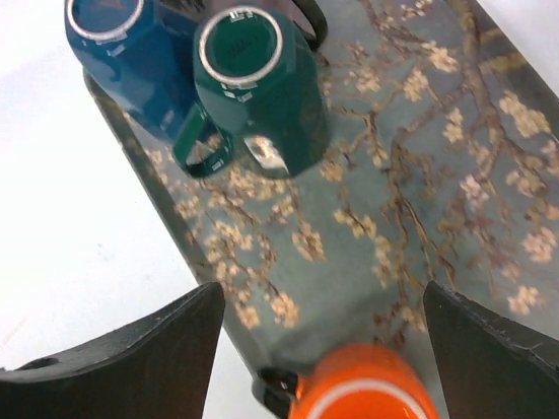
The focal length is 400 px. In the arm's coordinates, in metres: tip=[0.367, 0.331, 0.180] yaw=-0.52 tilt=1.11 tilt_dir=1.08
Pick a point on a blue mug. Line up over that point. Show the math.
Blue mug: pixel (133, 45)
Going straight down, the gripper lands at: (338, 312)
Offset right in the picture ≈ -0.113 m
Offset up in the picture ≈ 0.149 m
Picture right, in the arm's axes = (cos(yaw), sin(yaw)) = (cos(-0.52), sin(-0.52)) = (0.868, -0.497)
Picture up, in the arm's axes = (-sin(yaw), cos(yaw)) = (0.497, 0.868)
Move = offset right × picture right + offset up × picture up = -0.113 × (0.868, -0.497) + 0.149 × (0.497, 0.868) = (-0.024, 0.185) m
Target = tip + move = (0.367, 0.331) + (-0.024, 0.185) = (0.343, 0.516) m
Length of the move = √((-0.024)² + 0.185²) = 0.187 m
Already lined up (within 0.02 m)? 0.187 ≥ 0.02, so no
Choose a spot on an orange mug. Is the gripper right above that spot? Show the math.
Orange mug: pixel (360, 418)
Going straight down, the gripper lands at: (338, 312)
Offset right in the picture ≈ 0.015 m
Offset up in the picture ≈ -0.061 m
Picture right, in the arm's axes = (cos(yaw), sin(yaw)) = (cos(-0.52), sin(-0.52)) = (0.868, -0.497)
Picture up, in the arm's axes = (-sin(yaw), cos(yaw)) = (0.497, 0.868)
Move = offset right × picture right + offset up × picture up = 0.015 × (0.868, -0.497) + (-0.061) × (0.497, 0.868) = (-0.017, -0.060) m
Target = tip + move = (0.367, 0.331) + (-0.017, -0.060) = (0.350, 0.271) m
Length of the move = √((-0.017)² + (-0.060)²) = 0.062 m
Lined up (within 0.02 m)? 0.062 ≥ 0.02, so no
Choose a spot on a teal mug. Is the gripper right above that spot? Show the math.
Teal mug: pixel (255, 68)
Going straight down, the gripper lands at: (338, 312)
Offset right in the picture ≈ -0.038 m
Offset up in the picture ≈ 0.125 m
Picture right, in the arm's axes = (cos(yaw), sin(yaw)) = (cos(-0.52), sin(-0.52)) = (0.868, -0.497)
Picture up, in the arm's axes = (-sin(yaw), cos(yaw)) = (0.497, 0.868)
Move = offset right × picture right + offset up × picture up = -0.038 × (0.868, -0.497) + 0.125 × (0.497, 0.868) = (0.029, 0.127) m
Target = tip + move = (0.367, 0.331) + (0.029, 0.127) = (0.396, 0.458) m
Length of the move = √(0.029² + 0.127²) = 0.130 m
Lined up (within 0.02 m)? 0.130 ≥ 0.02, so no
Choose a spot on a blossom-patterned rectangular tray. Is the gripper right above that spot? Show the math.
Blossom-patterned rectangular tray: pixel (458, 178)
Going straight down, the gripper lands at: (338, 312)
Offset right in the picture ≈ 0.097 m
Offset up in the picture ≈ 0.103 m
Picture right, in the arm's axes = (cos(yaw), sin(yaw)) = (cos(-0.52), sin(-0.52)) = (0.868, -0.497)
Picture up, in the arm's axes = (-sin(yaw), cos(yaw)) = (0.497, 0.868)
Move = offset right × picture right + offset up × picture up = 0.097 × (0.868, -0.497) + 0.103 × (0.497, 0.868) = (0.135, 0.041) m
Target = tip + move = (0.367, 0.331) + (0.135, 0.041) = (0.502, 0.372) m
Length of the move = √(0.135² + 0.041²) = 0.141 m
Lined up (within 0.02 m)? 0.141 ≥ 0.02, so no
